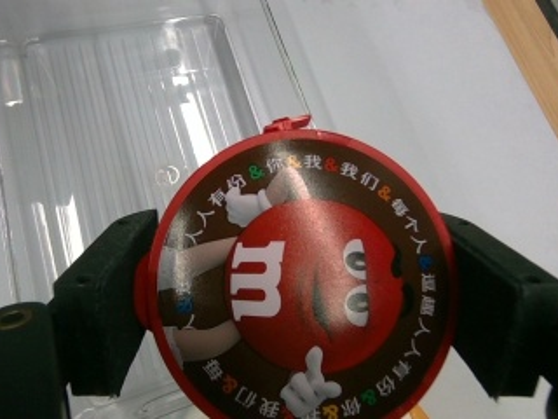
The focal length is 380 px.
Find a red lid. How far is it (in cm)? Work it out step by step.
Location: (300, 288)
Endpoints: (149, 268), (452, 268)
Size in the image = 452 - 149 = 303 px
True size ≈ 6.1 cm
Depth = focal length · true size / size in the image = 380 · 6.1 / 303 = 7.7 cm
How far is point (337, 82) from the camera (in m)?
0.308
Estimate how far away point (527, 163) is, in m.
0.317
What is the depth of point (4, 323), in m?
0.063
